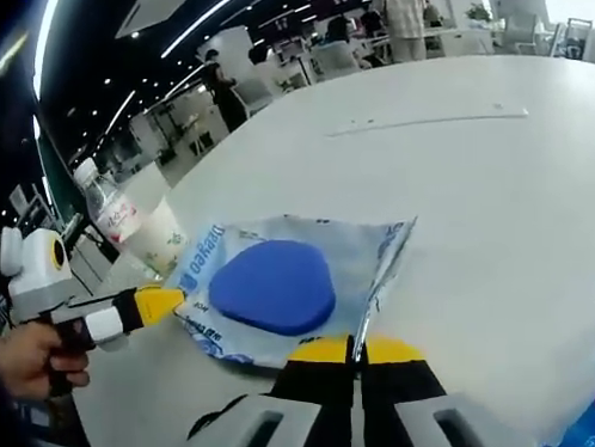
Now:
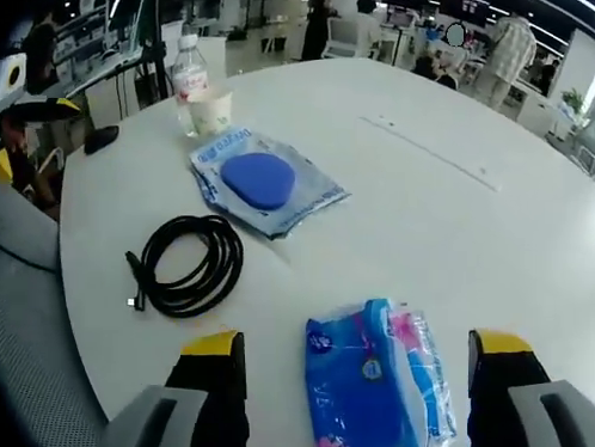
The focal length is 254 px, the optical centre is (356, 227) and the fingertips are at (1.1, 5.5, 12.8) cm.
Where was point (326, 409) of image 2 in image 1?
out of view
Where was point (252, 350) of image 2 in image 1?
out of view
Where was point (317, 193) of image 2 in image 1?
[367, 258]
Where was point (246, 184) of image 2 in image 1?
[260, 303]
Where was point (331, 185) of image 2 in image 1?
[381, 231]
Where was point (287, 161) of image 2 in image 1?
[292, 239]
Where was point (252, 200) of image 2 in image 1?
[281, 326]
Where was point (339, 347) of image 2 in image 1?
[591, 443]
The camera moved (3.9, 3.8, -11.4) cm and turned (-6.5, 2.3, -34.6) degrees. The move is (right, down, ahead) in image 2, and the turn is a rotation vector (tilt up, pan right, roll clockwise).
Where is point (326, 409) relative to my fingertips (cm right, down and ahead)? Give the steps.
Match in image 1: out of view, so can't triangulate
Estimated depth ≈ 13.8 cm
Right of the camera ≈ -2.0 cm
Down from the camera ≈ 12.3 cm
Offset = (right, down, depth) - fingertips = (-2.0, 12.3, 13.8) - (1.1, 5.5, 12.8) = (-3.1, 6.8, 1.0) cm
Would closing now pinch that exact spot? no
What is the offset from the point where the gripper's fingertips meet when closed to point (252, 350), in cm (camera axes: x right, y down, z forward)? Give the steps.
Match in image 1: out of view, so can't triangulate
Estimated depth ≈ 16.7 cm
Right of the camera ≈ -8.0 cm
Down from the camera ≈ 9.5 cm
Offset = (right, down, depth) - fingertips = (-8.0, 9.5, 16.7) - (1.1, 5.5, 12.8) = (-9.1, 4.0, 3.9) cm
Would closing now pinch that exact spot? no
